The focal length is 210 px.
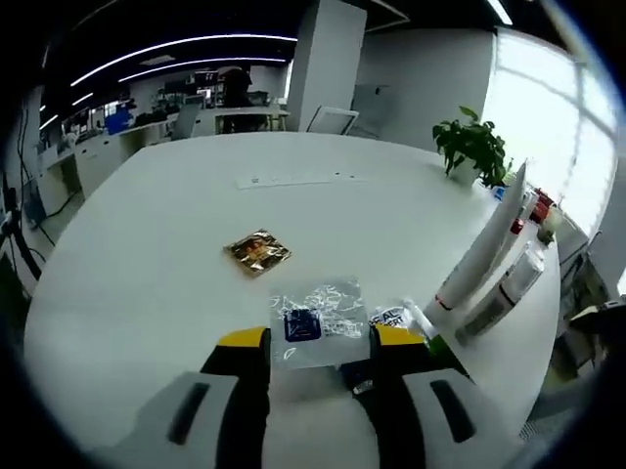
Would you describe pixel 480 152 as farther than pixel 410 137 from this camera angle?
No

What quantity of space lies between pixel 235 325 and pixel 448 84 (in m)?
2.975

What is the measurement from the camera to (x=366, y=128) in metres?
3.113

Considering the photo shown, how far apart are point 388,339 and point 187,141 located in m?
0.965

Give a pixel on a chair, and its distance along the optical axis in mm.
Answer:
[332, 119], 1067 mm

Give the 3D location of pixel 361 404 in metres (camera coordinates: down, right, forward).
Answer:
(0.137, 0.035, 0.121)

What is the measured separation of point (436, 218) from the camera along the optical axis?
40.1cm

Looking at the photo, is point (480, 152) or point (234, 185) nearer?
point (234, 185)

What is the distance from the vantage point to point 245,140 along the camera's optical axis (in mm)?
713

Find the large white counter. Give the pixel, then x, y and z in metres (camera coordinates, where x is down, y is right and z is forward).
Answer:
(147, 283), at (0.058, -0.196, 0.172)

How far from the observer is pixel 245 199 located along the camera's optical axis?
0.343m

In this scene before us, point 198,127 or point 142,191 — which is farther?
point 198,127

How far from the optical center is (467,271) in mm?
145

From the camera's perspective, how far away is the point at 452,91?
165.3 cm

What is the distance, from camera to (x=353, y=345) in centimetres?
9.8

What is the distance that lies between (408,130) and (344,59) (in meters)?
1.347

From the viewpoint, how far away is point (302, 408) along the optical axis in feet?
0.378

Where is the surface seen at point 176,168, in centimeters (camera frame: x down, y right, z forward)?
(-17.4, -37.5, 43.6)

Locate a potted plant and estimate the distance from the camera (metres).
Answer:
(472, 148), 0.579 metres

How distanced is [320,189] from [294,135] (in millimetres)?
579
